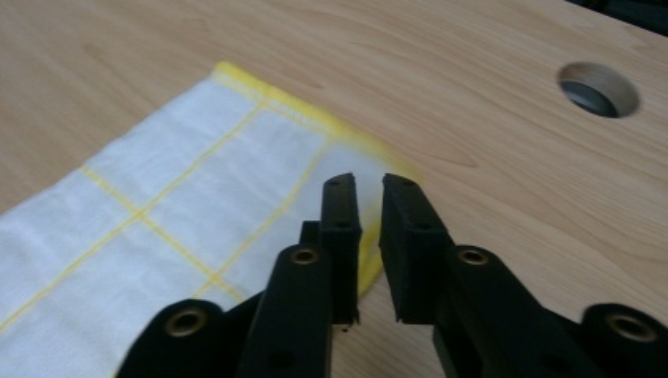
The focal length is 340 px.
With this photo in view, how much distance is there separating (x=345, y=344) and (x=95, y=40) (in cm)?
23.7

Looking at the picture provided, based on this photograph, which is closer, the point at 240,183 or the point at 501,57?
the point at 240,183

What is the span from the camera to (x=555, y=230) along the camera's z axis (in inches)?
6.38

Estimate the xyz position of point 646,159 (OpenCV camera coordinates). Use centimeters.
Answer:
(17.2, -1.6, 18.7)

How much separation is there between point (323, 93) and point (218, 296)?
125mm

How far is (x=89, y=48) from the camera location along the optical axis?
21.3 centimetres

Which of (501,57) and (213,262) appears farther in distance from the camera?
(501,57)

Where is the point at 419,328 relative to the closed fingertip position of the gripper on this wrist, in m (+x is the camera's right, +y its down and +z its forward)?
(0.026, 0.050, 0.025)

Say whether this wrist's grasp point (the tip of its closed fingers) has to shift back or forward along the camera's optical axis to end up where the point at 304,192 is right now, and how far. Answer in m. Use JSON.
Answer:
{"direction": "forward", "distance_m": 0.054}

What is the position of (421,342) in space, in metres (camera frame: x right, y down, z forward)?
(0.035, 0.061, 0.135)

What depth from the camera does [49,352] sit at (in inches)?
5.01

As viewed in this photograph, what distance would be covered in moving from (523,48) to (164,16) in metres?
0.25

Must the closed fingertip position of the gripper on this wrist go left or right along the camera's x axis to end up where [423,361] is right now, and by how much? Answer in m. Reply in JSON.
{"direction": "right", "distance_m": 0.026}

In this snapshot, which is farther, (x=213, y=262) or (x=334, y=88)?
(x=334, y=88)

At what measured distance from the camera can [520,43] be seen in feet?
0.77

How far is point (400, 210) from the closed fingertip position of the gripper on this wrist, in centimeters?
3.1

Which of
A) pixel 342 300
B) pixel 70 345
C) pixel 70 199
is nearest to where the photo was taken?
pixel 342 300

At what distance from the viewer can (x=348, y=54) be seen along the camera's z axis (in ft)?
0.72

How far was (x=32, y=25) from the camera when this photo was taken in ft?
0.73

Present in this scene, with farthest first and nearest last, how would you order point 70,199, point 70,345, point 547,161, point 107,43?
point 107,43 → point 547,161 → point 70,199 → point 70,345

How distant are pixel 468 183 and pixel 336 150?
0.07m

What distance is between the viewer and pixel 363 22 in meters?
0.24

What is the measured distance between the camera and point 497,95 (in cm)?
20.7

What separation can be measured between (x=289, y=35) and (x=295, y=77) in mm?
41

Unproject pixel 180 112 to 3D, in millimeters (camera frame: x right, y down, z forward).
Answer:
(-85, -42, 189)

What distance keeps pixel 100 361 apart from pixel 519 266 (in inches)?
6.87

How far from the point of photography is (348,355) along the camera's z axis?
0.432 feet
